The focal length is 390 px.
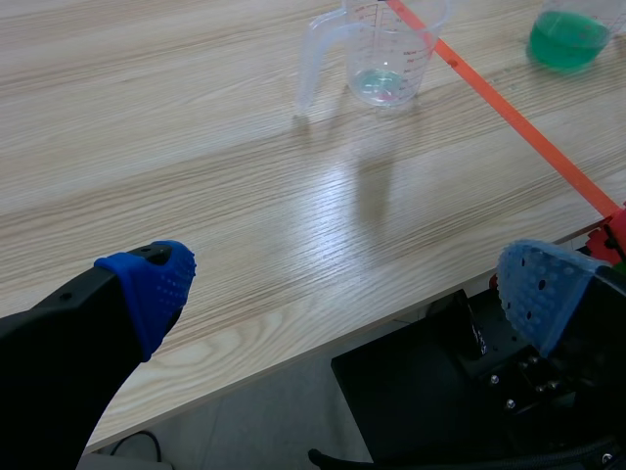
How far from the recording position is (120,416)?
0.234m

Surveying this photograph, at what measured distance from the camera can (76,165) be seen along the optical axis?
0.339 meters

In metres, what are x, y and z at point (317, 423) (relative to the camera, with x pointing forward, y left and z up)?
(0.855, -0.003, -0.404)

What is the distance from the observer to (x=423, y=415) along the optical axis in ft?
1.473

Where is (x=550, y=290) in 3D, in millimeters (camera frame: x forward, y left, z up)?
(95, -58, -12)

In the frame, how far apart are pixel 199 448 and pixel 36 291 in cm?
68.8

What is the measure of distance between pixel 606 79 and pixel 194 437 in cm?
94.0

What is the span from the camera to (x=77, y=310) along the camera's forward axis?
0.074 m

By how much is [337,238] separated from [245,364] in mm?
117

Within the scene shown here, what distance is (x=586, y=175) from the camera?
343 millimetres

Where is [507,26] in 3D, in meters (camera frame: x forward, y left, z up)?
(0.467, -0.234, 0.264)

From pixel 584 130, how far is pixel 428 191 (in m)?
0.184

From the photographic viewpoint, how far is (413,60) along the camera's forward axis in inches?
13.22

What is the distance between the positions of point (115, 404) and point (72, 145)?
0.244m

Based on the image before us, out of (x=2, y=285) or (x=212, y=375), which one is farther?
(x=2, y=285)

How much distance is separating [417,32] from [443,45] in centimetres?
16.4

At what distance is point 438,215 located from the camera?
0.318m

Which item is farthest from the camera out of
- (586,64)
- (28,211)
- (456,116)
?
(586,64)

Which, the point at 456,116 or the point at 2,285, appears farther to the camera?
the point at 456,116

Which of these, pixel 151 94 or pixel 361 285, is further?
pixel 151 94

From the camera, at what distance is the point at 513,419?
43.4 cm

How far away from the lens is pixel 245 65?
1.374 ft

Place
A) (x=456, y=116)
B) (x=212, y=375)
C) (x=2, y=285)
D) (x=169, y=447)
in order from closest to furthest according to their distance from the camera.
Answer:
1. (x=212, y=375)
2. (x=2, y=285)
3. (x=456, y=116)
4. (x=169, y=447)
